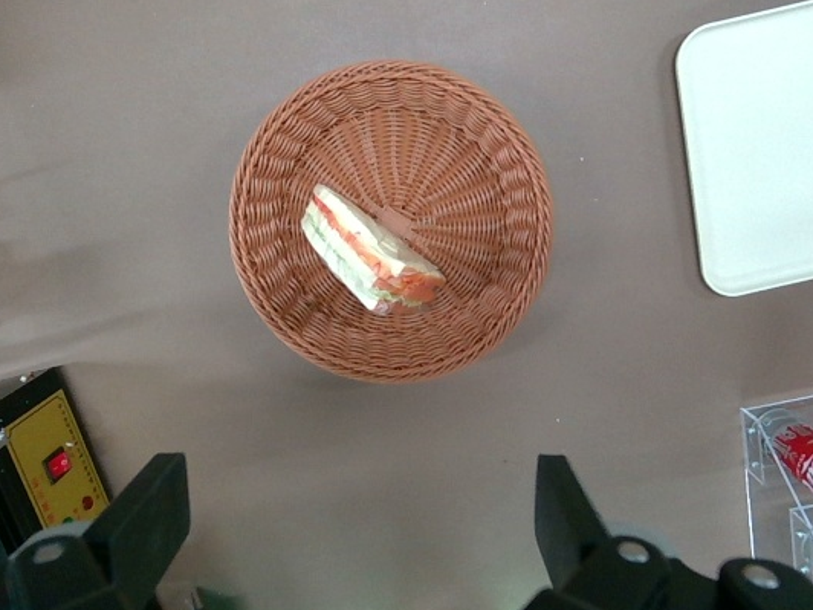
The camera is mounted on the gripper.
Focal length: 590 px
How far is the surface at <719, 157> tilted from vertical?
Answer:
90 degrees
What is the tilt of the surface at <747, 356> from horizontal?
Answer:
0 degrees
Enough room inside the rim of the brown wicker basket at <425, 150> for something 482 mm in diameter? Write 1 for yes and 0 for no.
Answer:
0
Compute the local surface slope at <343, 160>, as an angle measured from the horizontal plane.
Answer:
1 degree
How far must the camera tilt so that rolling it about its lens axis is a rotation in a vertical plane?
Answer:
75 degrees
